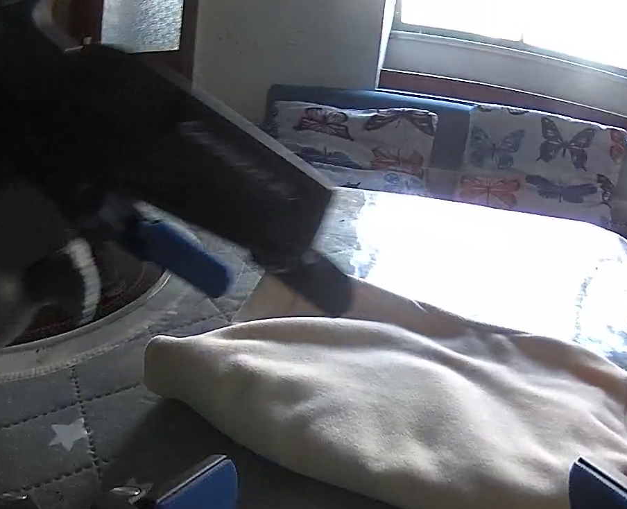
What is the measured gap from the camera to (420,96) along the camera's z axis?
1979mm

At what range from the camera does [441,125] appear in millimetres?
1852

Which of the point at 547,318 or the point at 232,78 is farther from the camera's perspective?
the point at 232,78

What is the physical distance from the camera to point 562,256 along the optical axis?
0.506m

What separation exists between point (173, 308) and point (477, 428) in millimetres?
234

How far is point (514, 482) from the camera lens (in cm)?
17.9

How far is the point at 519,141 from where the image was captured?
1748 millimetres

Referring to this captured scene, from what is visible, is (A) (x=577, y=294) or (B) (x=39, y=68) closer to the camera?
(B) (x=39, y=68)

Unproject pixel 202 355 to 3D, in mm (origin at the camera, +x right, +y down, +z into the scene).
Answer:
(-56, 49, 250)

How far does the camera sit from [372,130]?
182.1 cm

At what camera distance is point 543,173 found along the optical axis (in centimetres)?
173.0

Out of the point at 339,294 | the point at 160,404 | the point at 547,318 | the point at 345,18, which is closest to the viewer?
the point at 339,294

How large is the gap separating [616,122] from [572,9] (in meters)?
0.772

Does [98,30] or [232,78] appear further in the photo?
[98,30]

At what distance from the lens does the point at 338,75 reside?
2.029m

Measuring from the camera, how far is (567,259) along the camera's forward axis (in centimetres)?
50.1

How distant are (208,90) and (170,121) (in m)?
2.154

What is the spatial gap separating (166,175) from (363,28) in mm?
2036

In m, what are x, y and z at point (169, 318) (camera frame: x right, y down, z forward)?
(-0.103, 0.042, 0.354)

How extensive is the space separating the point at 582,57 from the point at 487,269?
8.520 ft

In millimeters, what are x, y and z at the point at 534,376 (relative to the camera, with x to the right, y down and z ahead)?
(125, 68, 266)

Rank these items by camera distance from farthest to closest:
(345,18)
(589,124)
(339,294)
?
(345,18)
(589,124)
(339,294)

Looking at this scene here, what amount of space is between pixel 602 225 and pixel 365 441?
1809mm
